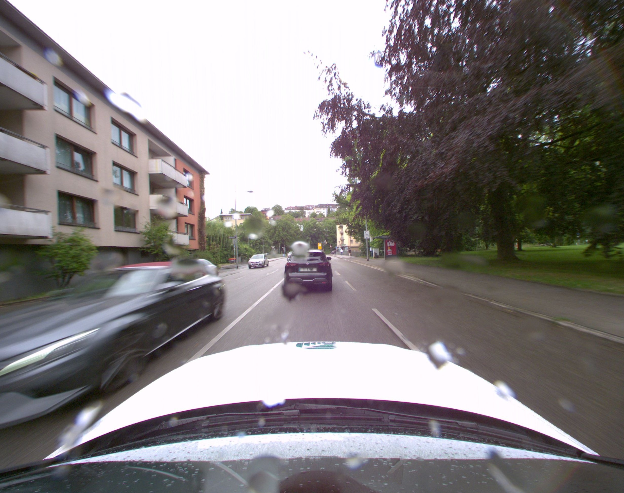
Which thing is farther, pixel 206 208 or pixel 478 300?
pixel 206 208

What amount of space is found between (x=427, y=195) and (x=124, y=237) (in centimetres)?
1832

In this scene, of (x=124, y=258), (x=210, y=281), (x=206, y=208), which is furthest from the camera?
(x=206, y=208)

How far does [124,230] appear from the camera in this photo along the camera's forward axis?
1671 centimetres

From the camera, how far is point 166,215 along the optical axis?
2264 cm

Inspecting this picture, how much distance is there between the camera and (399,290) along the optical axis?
889cm

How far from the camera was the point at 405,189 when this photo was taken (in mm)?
10633

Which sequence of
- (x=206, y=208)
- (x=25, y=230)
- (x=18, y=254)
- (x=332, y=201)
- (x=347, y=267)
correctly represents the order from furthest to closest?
(x=332, y=201), (x=206, y=208), (x=347, y=267), (x=18, y=254), (x=25, y=230)

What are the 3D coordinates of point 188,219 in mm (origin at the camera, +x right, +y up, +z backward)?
(-12942, 2762, -25814)

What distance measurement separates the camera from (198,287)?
4.80 metres

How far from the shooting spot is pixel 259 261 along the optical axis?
86.9 ft

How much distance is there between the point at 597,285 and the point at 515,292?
2.15 m

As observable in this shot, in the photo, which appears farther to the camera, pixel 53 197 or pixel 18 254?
pixel 53 197

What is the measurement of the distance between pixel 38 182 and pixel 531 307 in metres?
18.8

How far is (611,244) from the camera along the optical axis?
7.74 metres

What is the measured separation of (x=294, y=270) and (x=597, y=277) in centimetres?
996

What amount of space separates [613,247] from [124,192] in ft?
79.6

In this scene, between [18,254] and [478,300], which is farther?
[18,254]

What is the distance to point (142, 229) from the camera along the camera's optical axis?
18.3 m

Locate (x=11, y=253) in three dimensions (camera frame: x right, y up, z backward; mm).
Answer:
(-12545, -295, -10308)

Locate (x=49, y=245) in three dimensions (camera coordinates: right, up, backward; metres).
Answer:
(-12.60, 0.04, -11.86)

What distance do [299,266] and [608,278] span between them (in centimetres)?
991

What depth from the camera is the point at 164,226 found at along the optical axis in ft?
60.7
